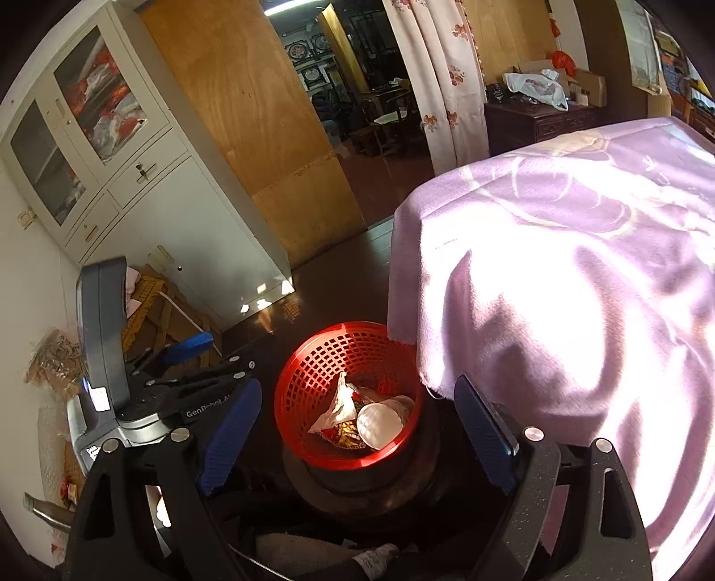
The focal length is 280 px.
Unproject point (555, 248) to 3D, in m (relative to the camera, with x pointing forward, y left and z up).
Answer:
(0.125, -0.112, 0.032)

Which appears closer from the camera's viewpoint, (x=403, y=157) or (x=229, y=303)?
(x=229, y=303)

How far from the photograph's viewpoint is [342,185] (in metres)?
1.476

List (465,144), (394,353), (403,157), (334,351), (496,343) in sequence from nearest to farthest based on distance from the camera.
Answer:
(496,343)
(394,353)
(334,351)
(465,144)
(403,157)

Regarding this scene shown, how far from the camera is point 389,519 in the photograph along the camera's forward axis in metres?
0.364

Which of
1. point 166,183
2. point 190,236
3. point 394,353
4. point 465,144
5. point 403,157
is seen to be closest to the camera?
point 394,353

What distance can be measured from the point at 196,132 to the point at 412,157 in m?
1.968

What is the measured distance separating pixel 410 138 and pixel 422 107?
1297 millimetres

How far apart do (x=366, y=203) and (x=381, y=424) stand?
1.830m

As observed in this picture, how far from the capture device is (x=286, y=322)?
1284mm

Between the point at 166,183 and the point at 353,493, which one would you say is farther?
the point at 166,183

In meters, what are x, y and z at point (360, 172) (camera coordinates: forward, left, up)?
(2.384, -0.016, 1.243)

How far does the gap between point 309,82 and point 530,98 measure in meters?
4.073

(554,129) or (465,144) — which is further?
(465,144)

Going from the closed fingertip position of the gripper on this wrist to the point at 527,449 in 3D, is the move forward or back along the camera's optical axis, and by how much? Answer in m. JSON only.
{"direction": "back", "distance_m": 0.066}

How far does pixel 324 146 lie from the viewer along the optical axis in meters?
1.292

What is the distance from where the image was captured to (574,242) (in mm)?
124

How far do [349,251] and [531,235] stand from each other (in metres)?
1.397

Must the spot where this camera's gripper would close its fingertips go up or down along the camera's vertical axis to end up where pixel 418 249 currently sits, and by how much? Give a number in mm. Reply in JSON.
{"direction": "up", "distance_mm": 74}

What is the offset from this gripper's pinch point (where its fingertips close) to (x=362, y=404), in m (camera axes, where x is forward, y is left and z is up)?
(0.280, -0.004, -0.119)

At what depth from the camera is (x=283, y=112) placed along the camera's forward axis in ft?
3.578

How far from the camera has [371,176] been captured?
2.239 meters

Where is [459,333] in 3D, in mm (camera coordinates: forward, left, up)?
(161, -61, -18)

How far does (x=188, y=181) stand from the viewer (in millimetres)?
821

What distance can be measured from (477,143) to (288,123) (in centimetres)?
119.6

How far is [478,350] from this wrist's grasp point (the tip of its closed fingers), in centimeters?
6.8

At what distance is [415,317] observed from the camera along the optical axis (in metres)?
0.210
